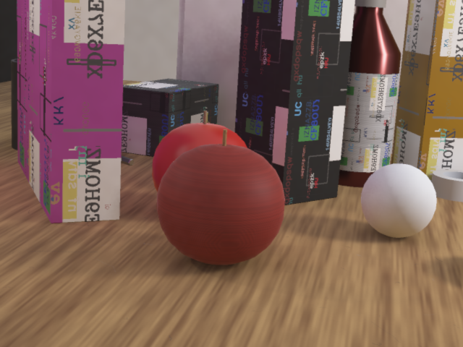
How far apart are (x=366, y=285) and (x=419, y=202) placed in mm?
102

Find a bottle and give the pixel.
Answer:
[369,95]

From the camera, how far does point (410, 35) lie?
76.3 cm

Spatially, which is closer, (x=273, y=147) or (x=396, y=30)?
(x=273, y=147)

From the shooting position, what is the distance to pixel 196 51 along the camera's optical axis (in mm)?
906

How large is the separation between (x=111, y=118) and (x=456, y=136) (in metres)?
0.351

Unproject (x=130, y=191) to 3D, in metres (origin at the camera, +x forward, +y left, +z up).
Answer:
(0.666, 0.087, -0.015)

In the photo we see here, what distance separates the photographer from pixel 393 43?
71.6cm

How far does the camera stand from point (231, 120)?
0.919 m

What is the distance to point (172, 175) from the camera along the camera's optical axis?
0.476 m

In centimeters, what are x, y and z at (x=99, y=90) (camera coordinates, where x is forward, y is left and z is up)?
(55.1, 9.4, 6.0)

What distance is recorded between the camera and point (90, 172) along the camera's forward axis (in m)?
0.563

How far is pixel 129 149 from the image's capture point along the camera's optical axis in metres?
0.820

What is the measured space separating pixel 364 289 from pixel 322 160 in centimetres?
21.2

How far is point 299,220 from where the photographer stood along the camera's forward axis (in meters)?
0.608

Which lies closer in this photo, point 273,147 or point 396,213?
point 396,213

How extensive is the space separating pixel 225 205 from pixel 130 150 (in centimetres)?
38.0

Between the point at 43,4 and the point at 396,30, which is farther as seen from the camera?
the point at 396,30
